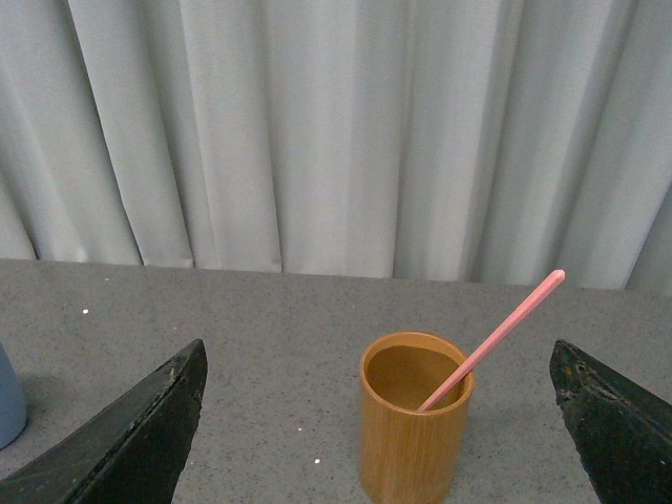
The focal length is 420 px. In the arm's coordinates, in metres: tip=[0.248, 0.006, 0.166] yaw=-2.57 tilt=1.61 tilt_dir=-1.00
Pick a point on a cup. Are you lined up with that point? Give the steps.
Cup: at (410, 448)
Going straight down, the gripper lands: below the picture
Gap right in the picture ~ 0.038 m
Gap up in the picture ~ 0.120 m
Picture right, in the arm's axes = (cos(yaw), sin(yaw)) = (cos(-2.57), sin(-2.57)) = (-0.841, -0.541)
Picture up, in the arm's axes = (-sin(yaw), cos(yaw)) = (0.541, -0.841)
Move = gap right * picture right + gap up * picture up = 0.038 * (-0.841, -0.541) + 0.120 * (0.541, -0.841) = (0.033, -0.121) m
Goal = tip + move = (0.248, 0.006) + (0.033, -0.121) = (0.281, -0.115) m
Length of the move = sqrt(0.033**2 + (-0.121)**2) = 0.125 m
Lined up (within 0.02 m)? 0.125 >= 0.02, so no
